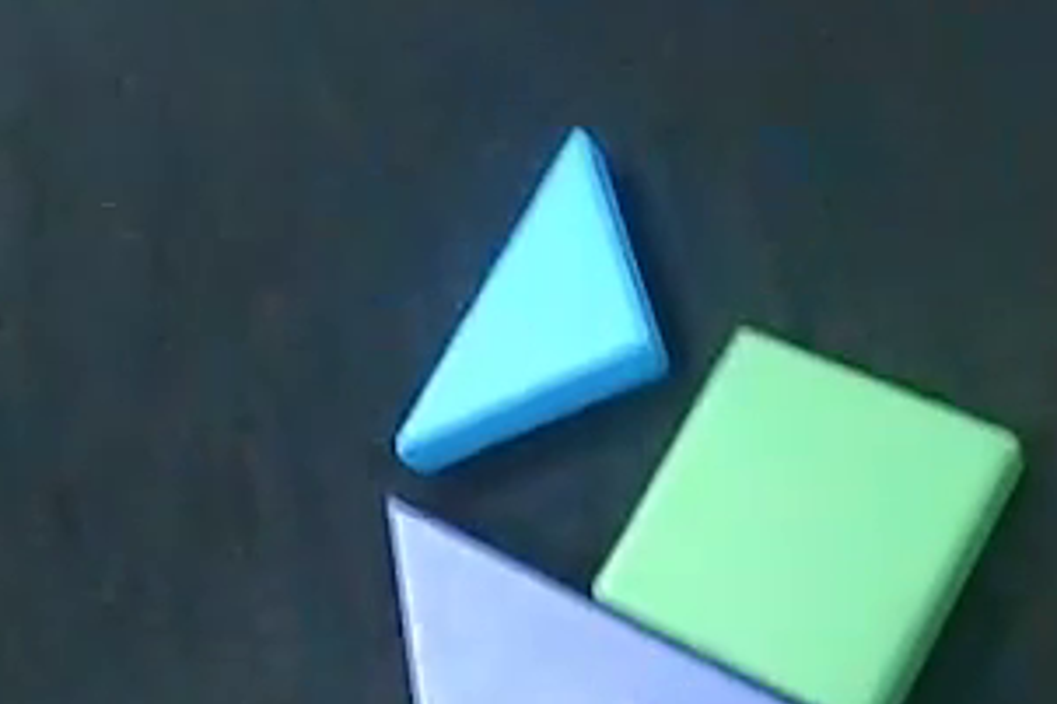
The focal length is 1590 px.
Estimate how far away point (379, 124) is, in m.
0.214
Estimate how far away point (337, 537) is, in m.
0.192
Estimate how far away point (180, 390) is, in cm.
20.7
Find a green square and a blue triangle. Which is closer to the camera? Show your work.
Green square: pixel (803, 530), depth ≈ 16.3 cm
Blue triangle: pixel (540, 316), depth ≈ 18.4 cm
Comparison: 16.3 < 18.4
Closer: green square
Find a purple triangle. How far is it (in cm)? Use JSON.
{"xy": [558, 677], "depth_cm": 16.5}
